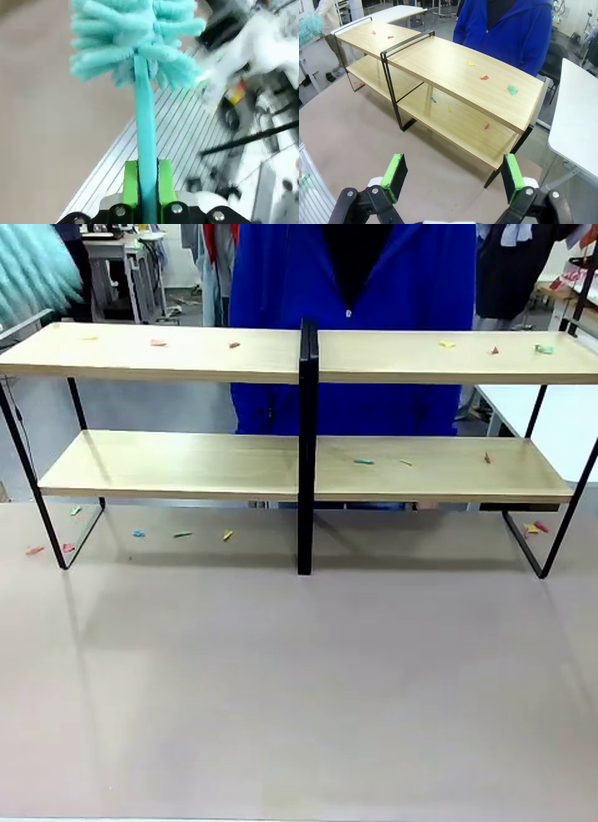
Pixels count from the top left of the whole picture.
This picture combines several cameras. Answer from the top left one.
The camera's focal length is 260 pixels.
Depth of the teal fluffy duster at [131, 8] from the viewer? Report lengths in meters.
Its depth is about 0.127 meters.
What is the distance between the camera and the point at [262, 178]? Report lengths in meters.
About 1.073 meters from the camera.
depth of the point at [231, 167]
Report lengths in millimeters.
The depth is 1001 millimeters.
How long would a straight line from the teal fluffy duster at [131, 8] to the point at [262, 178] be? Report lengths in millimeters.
About 1140 millimeters apart.
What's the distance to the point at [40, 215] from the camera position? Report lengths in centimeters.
Around 47.3 centimeters.
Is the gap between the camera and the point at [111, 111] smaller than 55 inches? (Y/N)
Y
